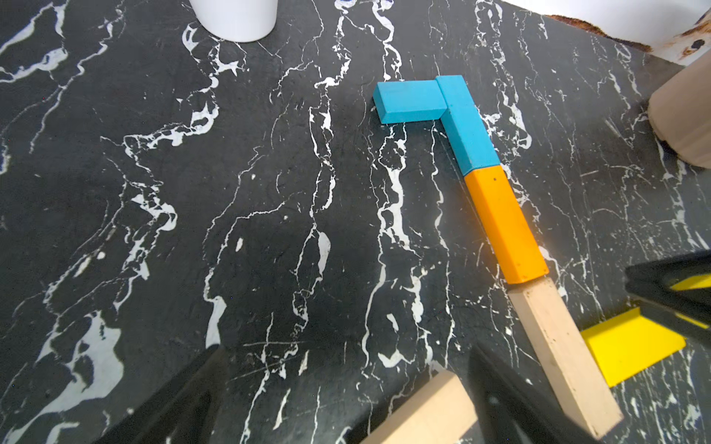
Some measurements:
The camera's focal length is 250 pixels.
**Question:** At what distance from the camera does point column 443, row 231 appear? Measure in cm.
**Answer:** The camera is 19.3 cm from point column 443, row 231.

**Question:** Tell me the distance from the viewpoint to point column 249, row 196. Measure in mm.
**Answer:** It's 171 mm away.

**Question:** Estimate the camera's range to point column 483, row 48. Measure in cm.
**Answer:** Roughly 27.4 cm from the viewpoint.

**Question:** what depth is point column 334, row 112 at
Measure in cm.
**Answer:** Looks like 20.7 cm.

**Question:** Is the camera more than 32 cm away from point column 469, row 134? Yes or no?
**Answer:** No.

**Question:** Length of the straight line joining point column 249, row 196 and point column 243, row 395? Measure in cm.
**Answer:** ~11.0 cm

